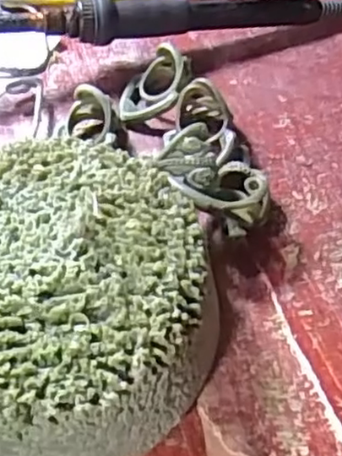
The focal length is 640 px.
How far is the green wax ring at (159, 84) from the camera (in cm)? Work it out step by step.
Edges: (184, 55), (126, 126)
Physical size ≈ 4.1 cm
Size in pixels = √((184 - 126)² + (126 - 55)²) = 92 px
Depth = focal length · physical size / size in pixels = 640 · 4.1 / 92 = 28.5 cm
